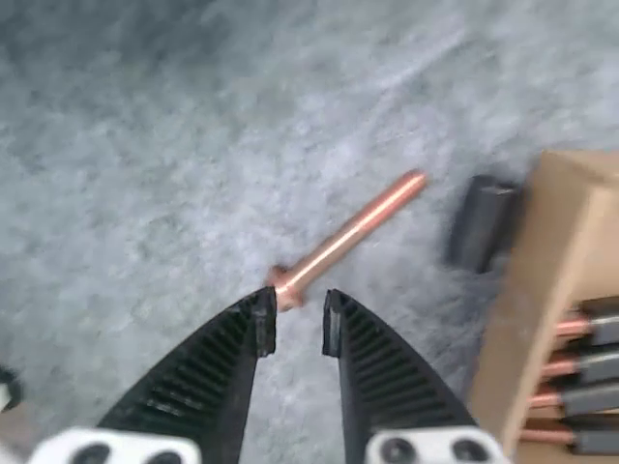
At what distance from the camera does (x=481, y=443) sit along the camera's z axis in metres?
0.077

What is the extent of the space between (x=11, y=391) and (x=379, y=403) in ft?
0.611

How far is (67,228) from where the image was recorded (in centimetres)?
16.5

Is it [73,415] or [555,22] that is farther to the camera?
[73,415]

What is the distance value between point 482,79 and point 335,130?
2.08 inches

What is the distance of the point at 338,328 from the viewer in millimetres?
115

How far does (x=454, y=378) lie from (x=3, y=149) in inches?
8.11

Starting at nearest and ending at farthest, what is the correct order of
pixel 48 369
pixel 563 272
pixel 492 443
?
pixel 492 443, pixel 563 272, pixel 48 369

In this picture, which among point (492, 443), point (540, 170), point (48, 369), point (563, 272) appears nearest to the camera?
point (492, 443)

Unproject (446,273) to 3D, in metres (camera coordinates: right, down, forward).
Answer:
(0.053, 0.017, 0.181)

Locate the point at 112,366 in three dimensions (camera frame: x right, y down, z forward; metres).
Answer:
(-0.091, 0.059, 0.192)

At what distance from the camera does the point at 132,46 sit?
0.141m

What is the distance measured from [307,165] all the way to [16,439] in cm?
19.3

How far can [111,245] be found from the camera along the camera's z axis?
0.169 m

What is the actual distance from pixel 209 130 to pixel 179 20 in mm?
35

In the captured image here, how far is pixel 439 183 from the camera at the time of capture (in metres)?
0.165

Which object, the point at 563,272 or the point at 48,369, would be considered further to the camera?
the point at 48,369

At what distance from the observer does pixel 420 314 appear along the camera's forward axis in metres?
0.189

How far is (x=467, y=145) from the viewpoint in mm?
159

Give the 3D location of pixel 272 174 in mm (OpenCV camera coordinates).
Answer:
(-17, -21, 160)

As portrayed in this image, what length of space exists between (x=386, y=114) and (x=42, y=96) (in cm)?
11.6

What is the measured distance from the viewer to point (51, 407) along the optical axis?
200 mm

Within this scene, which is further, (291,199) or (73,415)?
(73,415)
